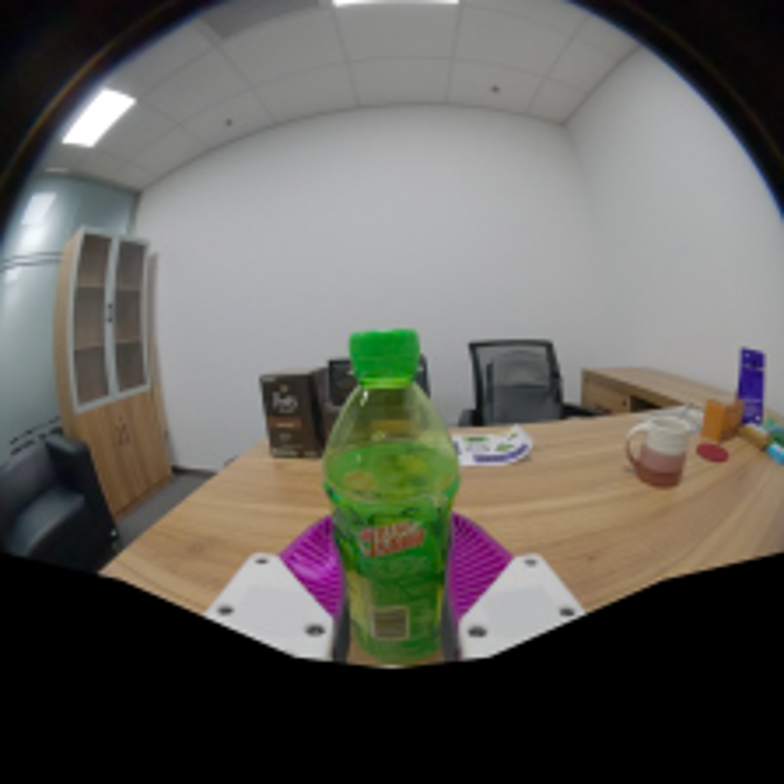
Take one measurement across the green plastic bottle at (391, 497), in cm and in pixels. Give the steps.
Physical size ≈ 4.1 cm
Edges: (330, 497), (453, 497)
Apparent size = 453 - 330 = 123 px
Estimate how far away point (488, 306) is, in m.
1.615
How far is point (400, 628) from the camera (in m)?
0.107
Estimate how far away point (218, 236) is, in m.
1.605
